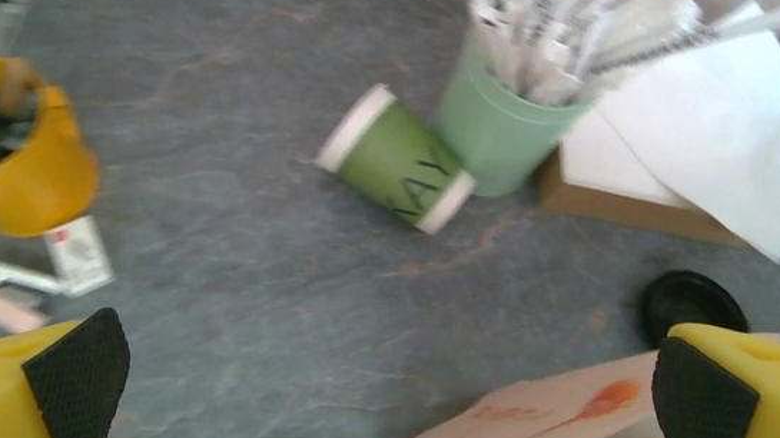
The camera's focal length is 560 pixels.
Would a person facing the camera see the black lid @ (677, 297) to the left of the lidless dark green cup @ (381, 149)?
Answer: Yes.
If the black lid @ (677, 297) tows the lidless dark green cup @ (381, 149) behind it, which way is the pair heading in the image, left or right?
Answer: Right.
